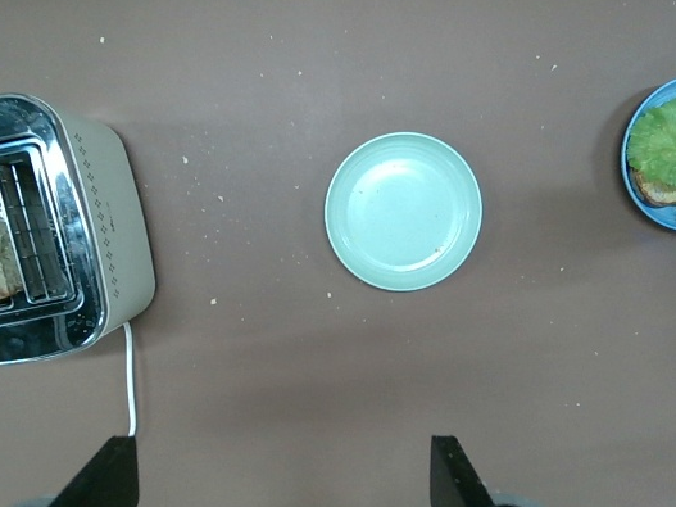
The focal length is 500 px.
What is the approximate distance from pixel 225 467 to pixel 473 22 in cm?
66.6

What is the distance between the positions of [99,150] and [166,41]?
180mm

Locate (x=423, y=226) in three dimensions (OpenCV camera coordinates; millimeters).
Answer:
(110, -35, 645)

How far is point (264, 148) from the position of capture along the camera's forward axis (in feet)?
2.056

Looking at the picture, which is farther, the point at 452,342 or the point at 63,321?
the point at 452,342

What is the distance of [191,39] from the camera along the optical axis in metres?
0.607

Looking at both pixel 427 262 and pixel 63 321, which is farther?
pixel 427 262

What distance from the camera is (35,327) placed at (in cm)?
45.2

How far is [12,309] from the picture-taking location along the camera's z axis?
449 millimetres

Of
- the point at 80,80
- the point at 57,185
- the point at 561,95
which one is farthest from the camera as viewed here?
the point at 561,95

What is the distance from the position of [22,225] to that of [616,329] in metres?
0.724

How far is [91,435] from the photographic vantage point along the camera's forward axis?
649 mm

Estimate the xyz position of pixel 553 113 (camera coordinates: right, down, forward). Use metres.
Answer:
(0.276, -0.179, 0.648)

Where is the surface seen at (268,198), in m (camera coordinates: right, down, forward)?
(-0.089, -0.070, 0.633)

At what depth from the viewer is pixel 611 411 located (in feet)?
2.281

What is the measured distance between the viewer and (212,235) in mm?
633

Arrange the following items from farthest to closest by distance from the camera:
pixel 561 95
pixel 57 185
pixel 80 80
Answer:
pixel 561 95 > pixel 80 80 > pixel 57 185

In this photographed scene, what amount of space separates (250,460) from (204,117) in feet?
1.500

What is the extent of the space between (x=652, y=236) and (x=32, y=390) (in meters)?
0.849

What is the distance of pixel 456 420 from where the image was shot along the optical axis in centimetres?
68.1

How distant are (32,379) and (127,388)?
4.99 inches

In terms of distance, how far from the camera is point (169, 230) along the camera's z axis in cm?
62.8

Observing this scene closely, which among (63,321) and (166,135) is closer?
(63,321)
